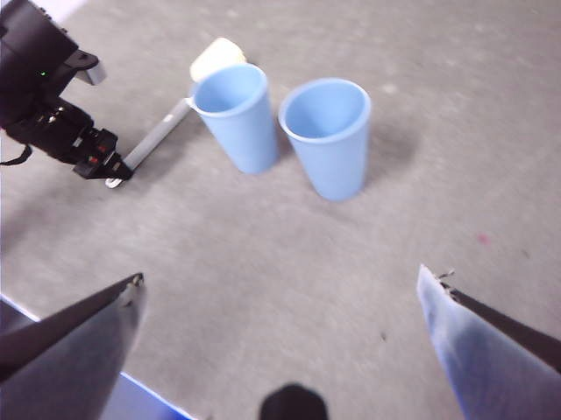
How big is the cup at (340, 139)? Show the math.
True size ≈ 11.9 cm
Edges: (310, 82), (363, 183)
Size in pixels = √((363 − 310)² + (183 − 82)²) = 114 px
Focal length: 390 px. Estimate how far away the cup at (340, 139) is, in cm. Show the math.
Depth = focal length × true size / size in pixels = 390 × 11.9 / 114 = 40.7 cm
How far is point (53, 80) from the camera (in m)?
0.393
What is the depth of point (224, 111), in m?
0.457
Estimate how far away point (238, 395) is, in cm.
34.0
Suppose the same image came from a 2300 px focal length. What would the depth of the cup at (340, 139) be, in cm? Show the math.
Depth = focal length × true size / size in pixels = 2300 × 11.9 / 114 = 240.1 cm
